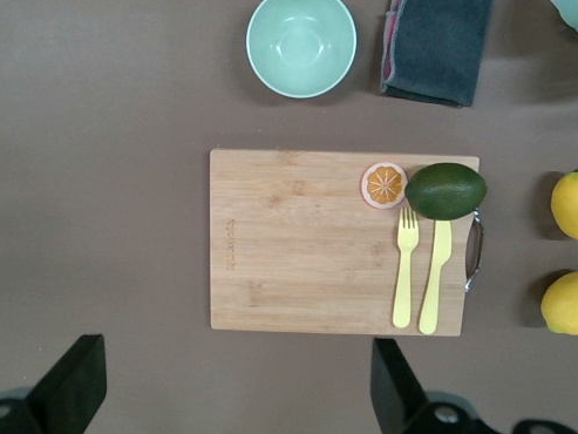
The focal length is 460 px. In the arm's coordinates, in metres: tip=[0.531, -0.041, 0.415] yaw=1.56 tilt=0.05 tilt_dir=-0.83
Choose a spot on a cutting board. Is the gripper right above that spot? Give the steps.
Cutting board: at (341, 242)
Going straight down, the gripper lands at: (273, 182)
Gap right in the picture ≈ 0.086 m
Gap up in the picture ≈ -0.076 m
Picture right, in the arm's axes = (cos(yaw), sin(yaw)) = (cos(1.56), sin(1.56)) = (0.011, 1.000)
Picture up, in the arm's axes = (-sin(yaw), cos(yaw)) = (-1.000, 0.011)
Move = gap right × picture right + gap up × picture up = 0.086 × (0.011, 1.000) + (-0.076) × (-1.000, 0.011) = (0.077, 0.085) m
Goal = tip + move = (0.531, -0.041) + (0.077, 0.085) = (0.608, 0.044) m
Distance to move = √(0.077² + 0.085²) = 0.115 m
Lined up (within 0.02 m)? 0.115 ≥ 0.02, so no
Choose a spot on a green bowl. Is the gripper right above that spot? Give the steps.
Green bowl: at (300, 40)
Going straight down, the gripper lands at: (273, 182)
Gap right in the picture ≈ 0.034 m
Gap up in the picture ≈ 0.169 m
Picture right, in the arm's axes = (cos(yaw), sin(yaw)) = (cos(1.56), sin(1.56)) = (0.011, 1.000)
Picture up, in the arm's axes = (-sin(yaw), cos(yaw)) = (-1.000, 0.011)
Move = gap right × picture right + gap up × picture up = 0.034 × (0.011, 1.000) + 0.169 × (-1.000, 0.011) = (-0.169, 0.036) m
Goal = tip + move = (0.531, -0.041) + (-0.169, 0.036) = (0.362, -0.005) m
Distance to move = √((-0.169)² + 0.036²) = 0.173 m
Lined up (within 0.02 m)? 0.173 ≥ 0.02, so no
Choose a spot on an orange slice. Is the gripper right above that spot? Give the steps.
Orange slice: at (385, 184)
Going straight down, the gripper lands at: (273, 182)
Gap right in the picture ≈ 0.137 m
Gap up in the picture ≈ -0.003 m
Picture right, in the arm's axes = (cos(yaw), sin(yaw)) = (cos(1.56), sin(1.56)) = (0.011, 1.000)
Picture up, in the arm's axes = (-sin(yaw), cos(yaw)) = (-1.000, 0.011)
Move = gap right × picture right + gap up × picture up = 0.137 × (0.011, 1.000) + (-0.003) × (-1.000, 0.011) = (0.005, 0.137) m
Goal = tip + move = (0.531, -0.041) + (0.005, 0.137) = (0.536, 0.096) m
Distance to move = √(0.005² + 0.137²) = 0.137 m
Lined up (within 0.02 m)? 0.137 ≥ 0.02, so no
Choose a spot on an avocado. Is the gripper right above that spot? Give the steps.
Avocado: at (447, 191)
Going straight down, the gripper lands at: (273, 182)
Gap right in the picture ≈ 0.193 m
Gap up in the picture ≈ -0.002 m
Picture right, in the arm's axes = (cos(yaw), sin(yaw)) = (cos(1.56), sin(1.56)) = (0.011, 1.000)
Picture up, in the arm's axes = (-sin(yaw), cos(yaw)) = (-1.000, 0.011)
Move = gap right × picture right + gap up × picture up = 0.193 × (0.011, 1.000) + (-0.002) × (-1.000, 0.011) = (0.004, 0.193) m
Goal = tip + move = (0.531, -0.041) + (0.004, 0.193) = (0.535, 0.152) m
Distance to move = √(0.004² + 0.193²) = 0.193 m
Lined up (within 0.02 m)? 0.193 ≥ 0.02, so no
